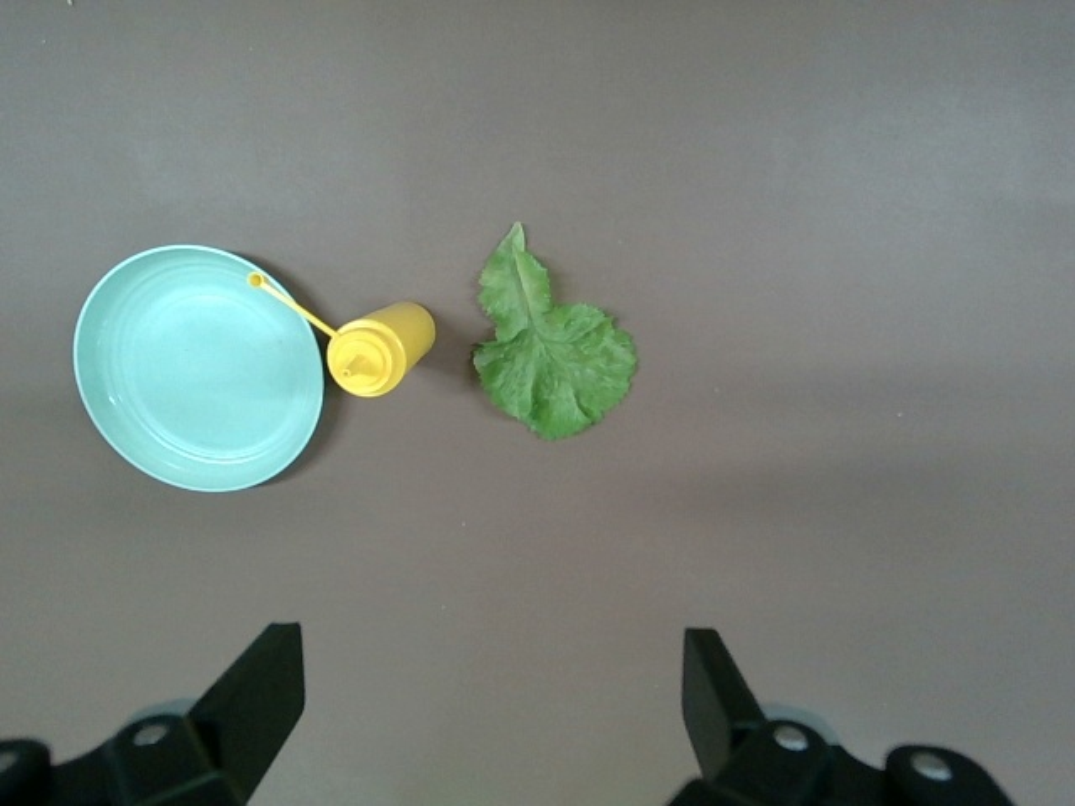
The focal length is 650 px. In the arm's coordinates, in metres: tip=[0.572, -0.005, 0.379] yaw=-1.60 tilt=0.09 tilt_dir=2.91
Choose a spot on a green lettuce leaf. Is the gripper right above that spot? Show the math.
Green lettuce leaf: pixel (558, 365)
Spot straight below the gripper: (531, 389)
Offset right in the picture ≈ 0.022 m
Offset up in the picture ≈ 0.019 m
Picture right, in the arm's axes = (cos(yaw), sin(yaw)) = (cos(-1.60), sin(-1.60)) = (-0.029, -1.000)
Picture up, in the arm's axes = (-sin(yaw), cos(yaw)) = (1.000, -0.029)
Move = offset right · picture right + offset up · picture up = 0.022 · (-0.029, -1.000) + 0.019 · (1.000, -0.029) = (0.018, -0.023) m
Goal = tip + move = (0.572, -0.005) + (0.018, -0.023) = (0.590, -0.028) m
Distance to move = √(0.018² + (-0.023)²) = 0.029 m
Lined up (within 0.02 m)? 0.029 ≥ 0.02, so no
